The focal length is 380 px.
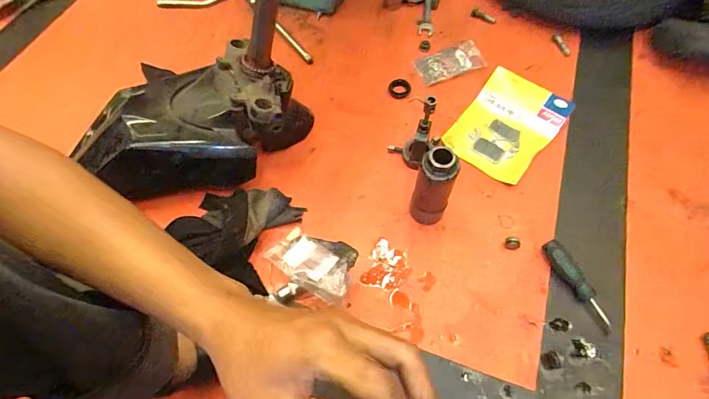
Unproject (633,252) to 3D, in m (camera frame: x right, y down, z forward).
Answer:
(0.428, 0.081, 0.584)

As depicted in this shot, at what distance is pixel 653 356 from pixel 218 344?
0.56 meters

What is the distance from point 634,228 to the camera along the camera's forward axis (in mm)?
601

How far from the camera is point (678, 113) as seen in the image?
0.74m

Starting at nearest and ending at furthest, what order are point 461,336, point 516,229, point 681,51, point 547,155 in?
point 461,336 < point 516,229 < point 547,155 < point 681,51

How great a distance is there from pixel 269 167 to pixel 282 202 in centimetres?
7.7

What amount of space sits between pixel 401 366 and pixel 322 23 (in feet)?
2.57

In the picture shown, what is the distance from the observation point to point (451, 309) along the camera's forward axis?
54.0 cm

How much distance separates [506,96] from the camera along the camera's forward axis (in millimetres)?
704

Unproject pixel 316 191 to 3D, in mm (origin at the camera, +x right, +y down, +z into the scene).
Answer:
(-63, -14, 633)

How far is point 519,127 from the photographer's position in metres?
0.69

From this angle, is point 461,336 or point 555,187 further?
point 555,187

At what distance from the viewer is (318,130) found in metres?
0.71

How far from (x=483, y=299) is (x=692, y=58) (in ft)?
2.12

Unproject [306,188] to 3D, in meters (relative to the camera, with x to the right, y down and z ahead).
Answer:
(-0.080, -0.018, 0.634)

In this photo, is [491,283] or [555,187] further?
[555,187]

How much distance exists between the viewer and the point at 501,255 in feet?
1.89

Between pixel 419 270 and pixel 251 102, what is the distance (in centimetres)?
34.9

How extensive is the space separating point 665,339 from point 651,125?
0.43 m

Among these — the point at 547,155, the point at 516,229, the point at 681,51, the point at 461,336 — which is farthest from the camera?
the point at 681,51

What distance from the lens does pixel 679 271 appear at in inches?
22.23

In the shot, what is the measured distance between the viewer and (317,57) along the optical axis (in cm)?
80.0
